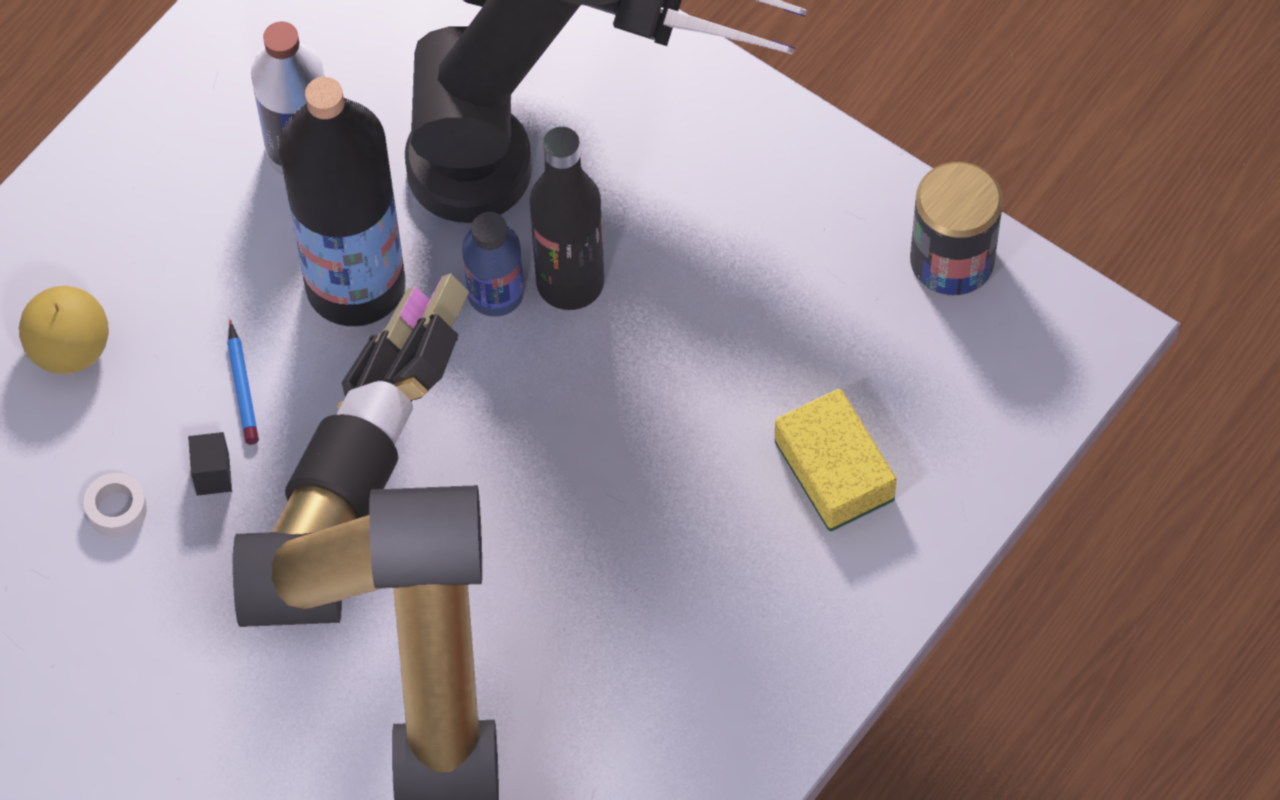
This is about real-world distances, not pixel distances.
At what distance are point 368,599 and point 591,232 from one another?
36.0cm

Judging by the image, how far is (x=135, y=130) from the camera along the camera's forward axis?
341.6 cm

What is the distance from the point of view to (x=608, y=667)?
3.170m

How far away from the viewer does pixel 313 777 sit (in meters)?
3.129

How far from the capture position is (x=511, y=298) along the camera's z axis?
330.5cm

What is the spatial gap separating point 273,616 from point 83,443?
416mm

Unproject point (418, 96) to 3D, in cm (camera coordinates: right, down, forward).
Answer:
(-18.8, -25.8, 325.8)

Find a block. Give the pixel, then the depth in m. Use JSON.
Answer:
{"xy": [210, 463], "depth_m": 3.215}

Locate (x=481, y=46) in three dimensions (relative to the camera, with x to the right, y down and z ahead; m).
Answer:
(-0.131, -0.293, 3.175)

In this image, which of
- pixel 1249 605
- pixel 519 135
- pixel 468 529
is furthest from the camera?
pixel 1249 605

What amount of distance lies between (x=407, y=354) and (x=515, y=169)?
350 millimetres

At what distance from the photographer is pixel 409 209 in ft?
11.071

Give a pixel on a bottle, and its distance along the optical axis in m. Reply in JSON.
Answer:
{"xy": [566, 226], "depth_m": 3.200}

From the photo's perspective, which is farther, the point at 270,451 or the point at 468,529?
the point at 270,451

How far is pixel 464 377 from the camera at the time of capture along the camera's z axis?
3297 millimetres

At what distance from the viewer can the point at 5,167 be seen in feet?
13.646

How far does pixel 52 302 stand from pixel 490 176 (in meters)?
0.396

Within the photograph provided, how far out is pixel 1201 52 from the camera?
420.5 cm
